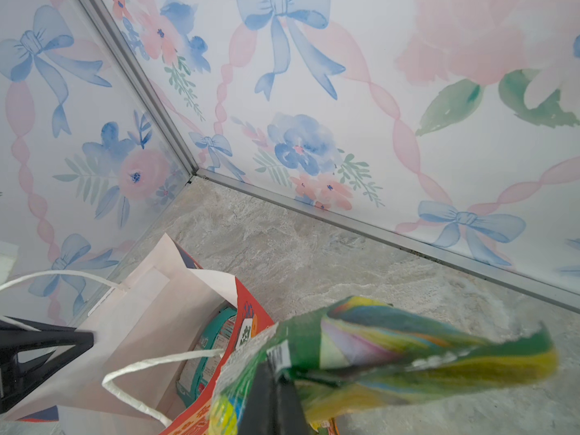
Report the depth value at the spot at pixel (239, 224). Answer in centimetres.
Maybe 64.5 centimetres.
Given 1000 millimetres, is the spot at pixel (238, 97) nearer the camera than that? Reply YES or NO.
YES
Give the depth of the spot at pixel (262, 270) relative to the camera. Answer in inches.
I'd say 22.3 inches.
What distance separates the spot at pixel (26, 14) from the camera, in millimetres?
Estimated at 443 millimetres.
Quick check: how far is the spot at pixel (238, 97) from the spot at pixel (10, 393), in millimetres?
roughly 489 millimetres
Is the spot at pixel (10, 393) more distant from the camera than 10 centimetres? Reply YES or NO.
YES
